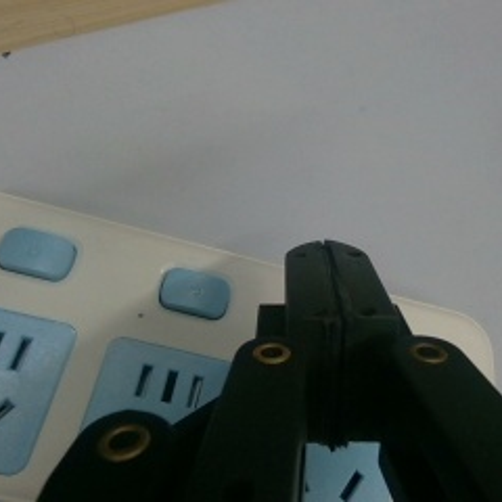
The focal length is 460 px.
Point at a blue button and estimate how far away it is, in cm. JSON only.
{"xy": [34, 254], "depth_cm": 11.7}
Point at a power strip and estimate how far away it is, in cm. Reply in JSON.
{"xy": [40, 318], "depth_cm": 11.2}
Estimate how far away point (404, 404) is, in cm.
6.9
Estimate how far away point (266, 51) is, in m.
0.21
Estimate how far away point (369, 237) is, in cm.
18.3
